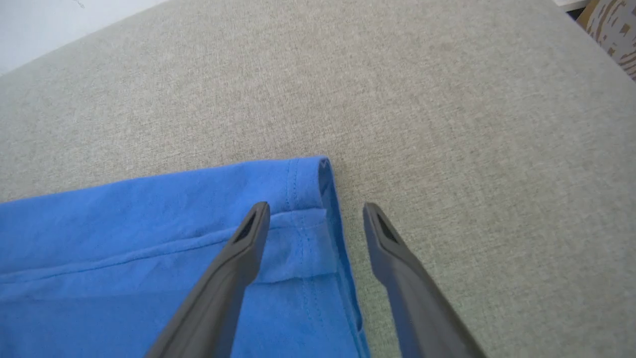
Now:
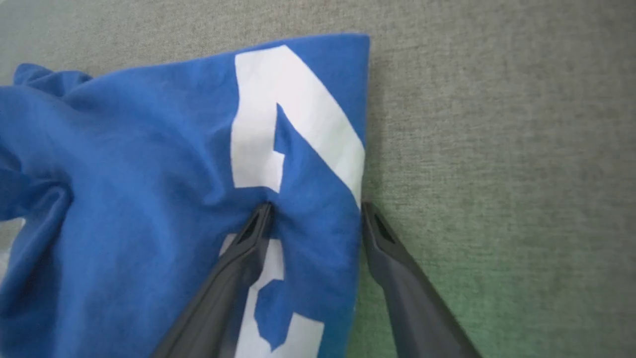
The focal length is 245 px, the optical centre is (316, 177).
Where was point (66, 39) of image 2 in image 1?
out of view
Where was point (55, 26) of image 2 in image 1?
out of view
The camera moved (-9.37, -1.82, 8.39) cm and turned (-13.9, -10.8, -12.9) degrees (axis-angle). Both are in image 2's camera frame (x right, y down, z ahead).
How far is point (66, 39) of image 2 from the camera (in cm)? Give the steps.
Match in image 1: out of view, so can't triangulate
Estimated depth ≈ 17.6 cm
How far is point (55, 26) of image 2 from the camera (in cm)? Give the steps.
Match in image 1: out of view, so can't triangulate
Estimated depth ≈ 18.9 cm
